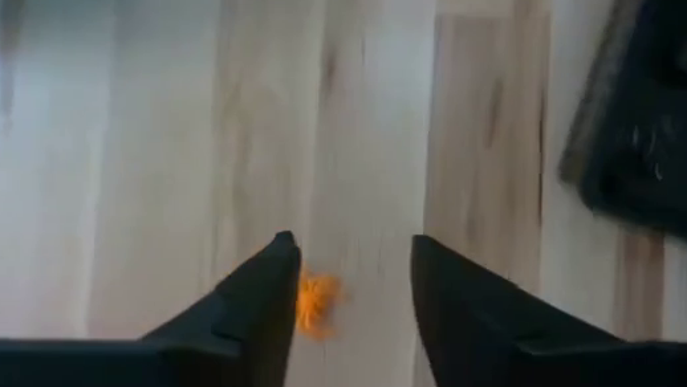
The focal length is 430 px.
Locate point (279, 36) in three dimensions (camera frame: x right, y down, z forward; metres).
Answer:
(-0.026, -0.064, 0.172)

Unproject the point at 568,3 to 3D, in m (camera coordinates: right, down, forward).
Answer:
(0.086, -0.073, 0.166)

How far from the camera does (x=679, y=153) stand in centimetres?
16.1

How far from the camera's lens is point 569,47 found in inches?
6.52

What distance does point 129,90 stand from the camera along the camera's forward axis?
174 millimetres

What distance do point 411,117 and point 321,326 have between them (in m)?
0.089

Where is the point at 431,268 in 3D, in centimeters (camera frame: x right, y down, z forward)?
(1.8, 1.5, 8.9)

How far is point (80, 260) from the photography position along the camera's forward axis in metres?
0.174

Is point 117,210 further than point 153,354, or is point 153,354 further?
point 117,210

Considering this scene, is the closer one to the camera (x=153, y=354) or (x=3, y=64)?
(x=153, y=354)

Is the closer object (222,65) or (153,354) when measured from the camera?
(153,354)

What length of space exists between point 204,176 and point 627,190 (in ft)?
0.526

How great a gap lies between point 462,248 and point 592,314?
5.2 cm

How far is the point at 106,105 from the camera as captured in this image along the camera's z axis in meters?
0.175

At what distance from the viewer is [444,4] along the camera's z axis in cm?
16.8

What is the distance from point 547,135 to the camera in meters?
0.166

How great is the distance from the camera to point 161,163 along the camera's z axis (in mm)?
173

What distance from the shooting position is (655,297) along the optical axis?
16.3cm

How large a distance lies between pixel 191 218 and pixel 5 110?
0.097 meters

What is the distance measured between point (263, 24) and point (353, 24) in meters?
0.037

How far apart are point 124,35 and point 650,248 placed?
0.734 ft
